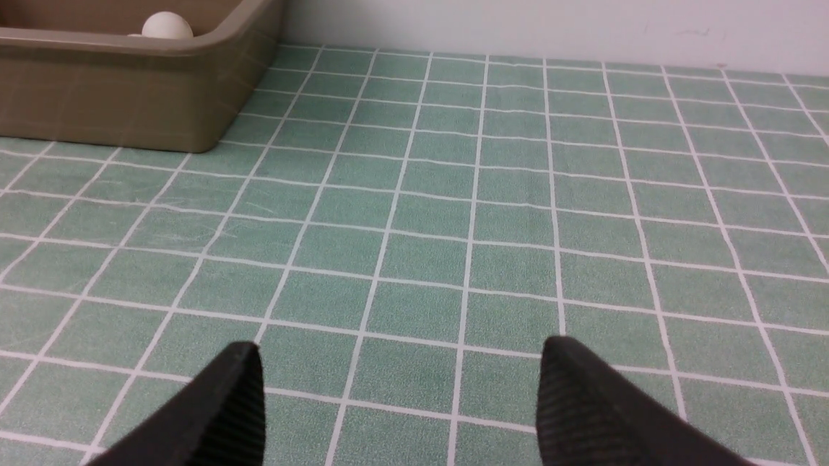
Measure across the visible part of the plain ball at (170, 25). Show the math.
Real size ≈ 3.5 cm
Edge pixels: (144, 23), (189, 27)
Apparent size = sqrt((189 - 144)^2 + (27 - 23)^2) = 45 px
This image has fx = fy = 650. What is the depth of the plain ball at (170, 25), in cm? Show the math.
Depth = focal length * real size / apparent size = 650 * 3.5 / 45 = 50.6 cm
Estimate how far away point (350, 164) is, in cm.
43.7
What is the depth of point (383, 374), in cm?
29.8
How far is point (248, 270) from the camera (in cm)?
35.2
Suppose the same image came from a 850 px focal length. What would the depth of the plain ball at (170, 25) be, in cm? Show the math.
Depth = focal length * real size / apparent size = 850 * 3.5 / 45 = 66.1 cm
